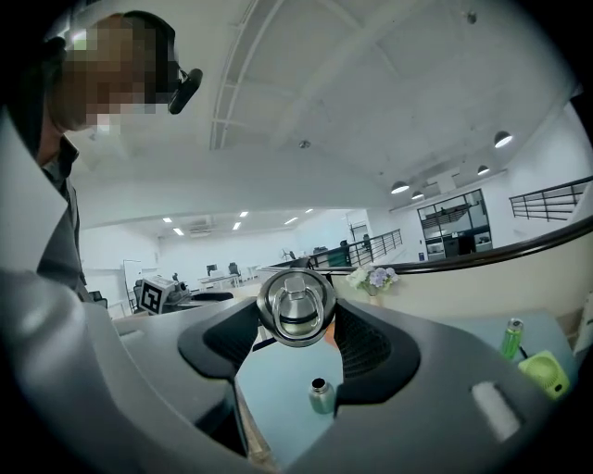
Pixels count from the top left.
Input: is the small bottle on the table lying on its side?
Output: no, it's upright
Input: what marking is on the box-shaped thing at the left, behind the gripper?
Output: black and white square fiducial-style marker
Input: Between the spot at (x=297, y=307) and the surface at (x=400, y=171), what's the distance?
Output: 5.66 m.
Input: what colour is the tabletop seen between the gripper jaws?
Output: light blue
